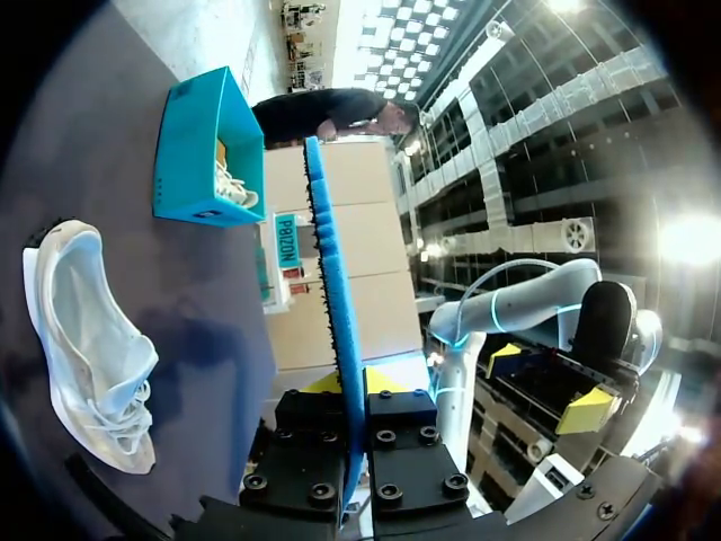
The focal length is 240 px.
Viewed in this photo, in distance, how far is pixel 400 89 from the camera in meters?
6.096

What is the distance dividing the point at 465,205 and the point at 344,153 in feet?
14.644

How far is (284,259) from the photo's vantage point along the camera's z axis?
1.733m

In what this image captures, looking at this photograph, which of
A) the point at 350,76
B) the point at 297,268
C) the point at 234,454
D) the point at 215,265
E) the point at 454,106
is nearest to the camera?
the point at 234,454

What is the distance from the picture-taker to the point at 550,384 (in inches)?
124.70

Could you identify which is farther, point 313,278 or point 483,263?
point 483,263

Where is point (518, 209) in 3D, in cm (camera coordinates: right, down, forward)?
(344.7, -144.3, 414.4)

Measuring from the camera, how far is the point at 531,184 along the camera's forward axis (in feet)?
12.182

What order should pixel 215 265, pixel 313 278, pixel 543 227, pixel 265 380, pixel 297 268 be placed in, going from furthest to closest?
pixel 543 227
pixel 313 278
pixel 297 268
pixel 265 380
pixel 215 265

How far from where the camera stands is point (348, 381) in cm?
8.3

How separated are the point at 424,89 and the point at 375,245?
7096 millimetres

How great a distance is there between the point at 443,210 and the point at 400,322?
17.699 feet

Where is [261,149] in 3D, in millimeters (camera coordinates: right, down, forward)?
(-304, -399, 630)

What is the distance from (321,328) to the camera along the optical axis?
2.205 metres

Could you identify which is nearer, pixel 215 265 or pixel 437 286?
pixel 215 265

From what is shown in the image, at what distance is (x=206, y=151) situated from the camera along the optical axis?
0.973ft

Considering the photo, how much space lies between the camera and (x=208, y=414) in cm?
37.9

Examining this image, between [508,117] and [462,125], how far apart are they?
1617mm

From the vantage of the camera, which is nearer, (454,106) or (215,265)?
(215,265)

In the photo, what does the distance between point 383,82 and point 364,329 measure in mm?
7671

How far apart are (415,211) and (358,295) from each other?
19.686ft

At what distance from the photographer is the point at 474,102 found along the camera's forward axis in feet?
13.479

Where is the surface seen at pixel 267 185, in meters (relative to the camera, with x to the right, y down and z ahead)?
(-0.995, -0.992, 2.341)
